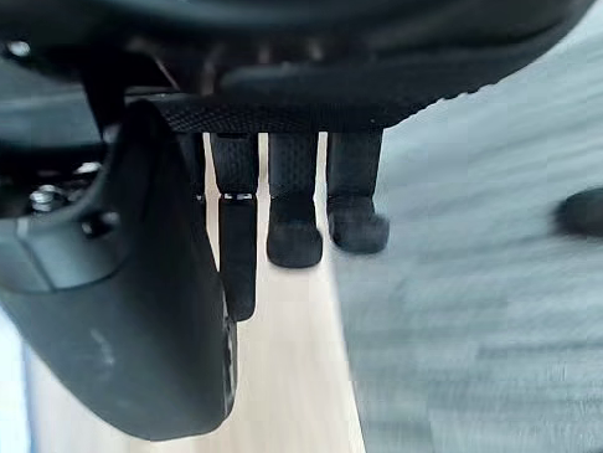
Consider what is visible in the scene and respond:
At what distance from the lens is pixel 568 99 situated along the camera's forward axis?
1.722 feet

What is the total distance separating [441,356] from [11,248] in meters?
0.620

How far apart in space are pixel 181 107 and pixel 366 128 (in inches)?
1.91

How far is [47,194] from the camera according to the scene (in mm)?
43

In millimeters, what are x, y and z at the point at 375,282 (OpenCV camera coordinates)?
(124, 94, 632)

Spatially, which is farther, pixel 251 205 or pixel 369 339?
pixel 369 339

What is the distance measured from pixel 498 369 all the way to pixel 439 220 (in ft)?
0.749

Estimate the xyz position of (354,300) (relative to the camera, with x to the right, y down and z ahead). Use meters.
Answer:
(0.091, 0.129, 0.647)

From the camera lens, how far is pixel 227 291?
0.441 feet

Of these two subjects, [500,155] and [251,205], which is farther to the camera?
[500,155]

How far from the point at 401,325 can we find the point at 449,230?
169 millimetres

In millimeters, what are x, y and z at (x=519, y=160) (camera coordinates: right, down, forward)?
(303, -91, 546)

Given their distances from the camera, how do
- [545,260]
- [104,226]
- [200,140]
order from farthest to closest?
1. [545,260]
2. [200,140]
3. [104,226]

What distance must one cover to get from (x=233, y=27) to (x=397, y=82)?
0.030 metres

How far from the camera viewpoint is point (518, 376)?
52.5cm

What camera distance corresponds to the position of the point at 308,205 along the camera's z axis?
0.430 ft

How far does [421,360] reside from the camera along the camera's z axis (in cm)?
58.7

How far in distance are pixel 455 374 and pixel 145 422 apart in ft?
1.927

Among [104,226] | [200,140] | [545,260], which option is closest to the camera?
[104,226]

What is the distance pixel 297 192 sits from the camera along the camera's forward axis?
5.16 inches

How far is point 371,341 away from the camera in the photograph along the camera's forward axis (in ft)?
2.060

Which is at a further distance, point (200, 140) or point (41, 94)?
point (200, 140)

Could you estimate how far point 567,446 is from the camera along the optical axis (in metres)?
0.492
